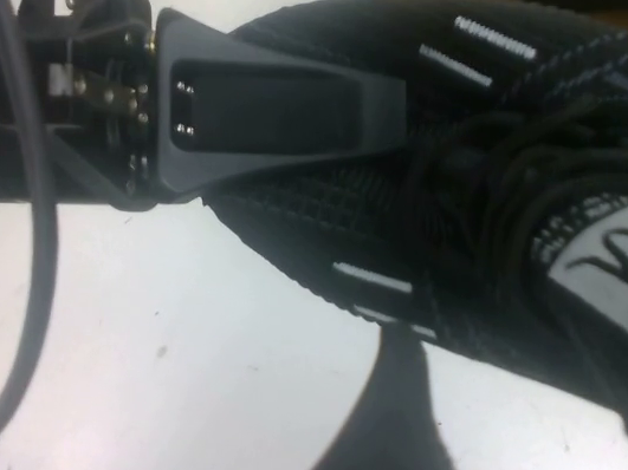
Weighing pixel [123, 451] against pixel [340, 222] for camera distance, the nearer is pixel [340, 222].
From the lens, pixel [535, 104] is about 7 inches away.
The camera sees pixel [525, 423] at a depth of 16 inches.
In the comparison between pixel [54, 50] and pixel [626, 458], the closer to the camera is pixel [54, 50].
